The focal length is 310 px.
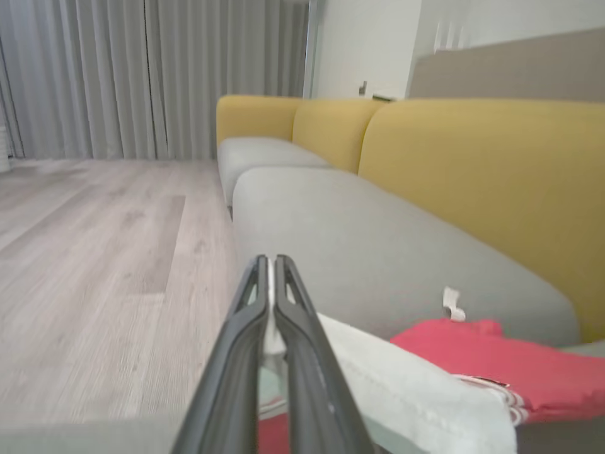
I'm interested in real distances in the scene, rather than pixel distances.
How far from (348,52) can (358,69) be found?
0.249m

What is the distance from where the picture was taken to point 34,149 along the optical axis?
2.719 metres

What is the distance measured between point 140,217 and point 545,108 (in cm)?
169.1

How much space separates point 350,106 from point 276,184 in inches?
32.63

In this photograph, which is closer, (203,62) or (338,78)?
(338,78)

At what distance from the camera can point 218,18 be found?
2850 millimetres

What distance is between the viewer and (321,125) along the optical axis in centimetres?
193.6

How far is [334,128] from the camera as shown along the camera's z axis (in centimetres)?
175.2

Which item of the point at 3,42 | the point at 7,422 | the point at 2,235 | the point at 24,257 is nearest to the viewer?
the point at 7,422

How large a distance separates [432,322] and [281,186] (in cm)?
70.2

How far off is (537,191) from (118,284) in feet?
4.036

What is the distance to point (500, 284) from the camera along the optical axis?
572 millimetres

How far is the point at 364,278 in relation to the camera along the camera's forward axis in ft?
1.746

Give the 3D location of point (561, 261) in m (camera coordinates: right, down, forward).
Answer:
(0.527, 0.071, 0.665)

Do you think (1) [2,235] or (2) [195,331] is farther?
(1) [2,235]

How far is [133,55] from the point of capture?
273.5 centimetres

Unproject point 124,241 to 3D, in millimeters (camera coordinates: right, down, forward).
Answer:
(-815, 63, 1327)

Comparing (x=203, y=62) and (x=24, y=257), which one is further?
(x=203, y=62)

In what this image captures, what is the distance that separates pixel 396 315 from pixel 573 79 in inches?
37.49

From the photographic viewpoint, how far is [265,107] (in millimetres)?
2464

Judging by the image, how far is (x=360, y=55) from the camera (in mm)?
2116

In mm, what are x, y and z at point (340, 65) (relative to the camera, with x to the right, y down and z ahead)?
(284, -1232, 2423)

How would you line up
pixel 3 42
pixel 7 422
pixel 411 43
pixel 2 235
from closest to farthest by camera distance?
pixel 7 422
pixel 2 235
pixel 411 43
pixel 3 42
